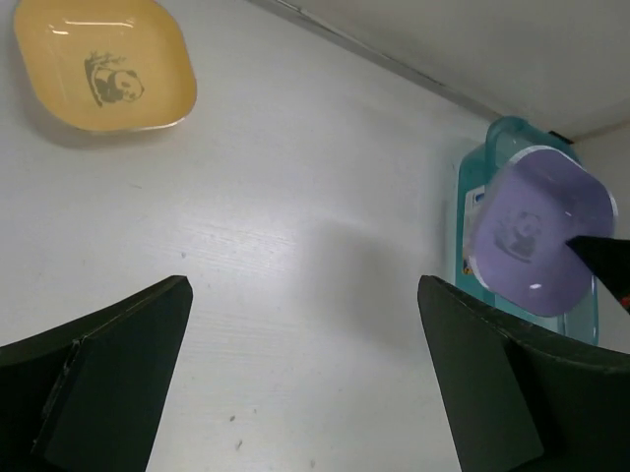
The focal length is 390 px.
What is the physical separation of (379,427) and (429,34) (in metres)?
0.54

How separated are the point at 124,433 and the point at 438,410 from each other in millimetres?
498

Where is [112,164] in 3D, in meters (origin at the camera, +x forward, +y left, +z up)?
(0.373, 0.200, 0.075)

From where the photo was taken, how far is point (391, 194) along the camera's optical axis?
21.08 inches

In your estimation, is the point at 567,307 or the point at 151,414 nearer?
the point at 151,414

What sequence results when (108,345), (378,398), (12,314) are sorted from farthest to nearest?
(378,398) → (12,314) → (108,345)

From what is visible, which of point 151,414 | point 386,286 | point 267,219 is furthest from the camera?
point 386,286

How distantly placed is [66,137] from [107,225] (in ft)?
0.30

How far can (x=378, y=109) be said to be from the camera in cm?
55.1

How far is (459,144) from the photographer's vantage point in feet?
2.04

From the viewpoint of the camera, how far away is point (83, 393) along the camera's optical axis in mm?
82

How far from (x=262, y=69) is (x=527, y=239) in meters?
0.36

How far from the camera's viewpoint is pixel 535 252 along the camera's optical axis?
1.234 ft

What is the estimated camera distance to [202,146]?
1.373 ft

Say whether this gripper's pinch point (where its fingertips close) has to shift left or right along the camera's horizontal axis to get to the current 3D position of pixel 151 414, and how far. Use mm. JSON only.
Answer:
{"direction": "left", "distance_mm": 45}

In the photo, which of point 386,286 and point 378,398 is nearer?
point 378,398

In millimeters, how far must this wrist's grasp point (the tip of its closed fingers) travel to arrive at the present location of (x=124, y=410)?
73

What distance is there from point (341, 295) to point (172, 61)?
0.32 metres

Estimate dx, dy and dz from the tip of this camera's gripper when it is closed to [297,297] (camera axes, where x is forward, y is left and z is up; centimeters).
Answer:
(29.3, 1.7, -4.8)

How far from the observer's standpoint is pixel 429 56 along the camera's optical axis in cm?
59.2

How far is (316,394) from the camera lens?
433 millimetres

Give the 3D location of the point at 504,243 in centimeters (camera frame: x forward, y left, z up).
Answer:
(36.8, -17.9, -0.2)

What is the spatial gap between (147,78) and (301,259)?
25.6 cm

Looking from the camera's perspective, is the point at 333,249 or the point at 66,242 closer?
the point at 66,242

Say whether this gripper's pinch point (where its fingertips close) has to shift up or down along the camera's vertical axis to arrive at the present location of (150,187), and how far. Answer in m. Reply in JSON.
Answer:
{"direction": "up", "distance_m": 0.071}

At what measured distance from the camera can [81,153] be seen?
0.36 m

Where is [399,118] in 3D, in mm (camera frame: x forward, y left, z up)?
(569, -120, 182)
